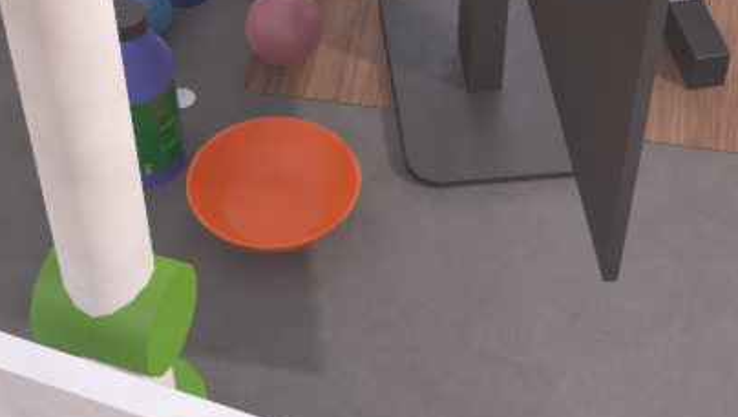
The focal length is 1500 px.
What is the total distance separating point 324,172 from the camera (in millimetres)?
1057

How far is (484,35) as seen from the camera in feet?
3.494

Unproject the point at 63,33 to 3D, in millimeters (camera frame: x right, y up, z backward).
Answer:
(-134, 76, -651)

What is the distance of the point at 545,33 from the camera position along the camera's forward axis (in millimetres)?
931

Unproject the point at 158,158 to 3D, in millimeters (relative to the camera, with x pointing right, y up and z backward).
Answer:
(-147, 35, -1044)

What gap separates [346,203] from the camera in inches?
40.35

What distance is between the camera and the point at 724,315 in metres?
0.990

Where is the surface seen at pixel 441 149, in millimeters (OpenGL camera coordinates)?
(51, 42, -1071)

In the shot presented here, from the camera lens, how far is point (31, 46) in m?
0.658

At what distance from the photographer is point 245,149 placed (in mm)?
1064

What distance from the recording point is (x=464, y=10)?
108.6cm

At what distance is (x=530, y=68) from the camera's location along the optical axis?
1124 mm
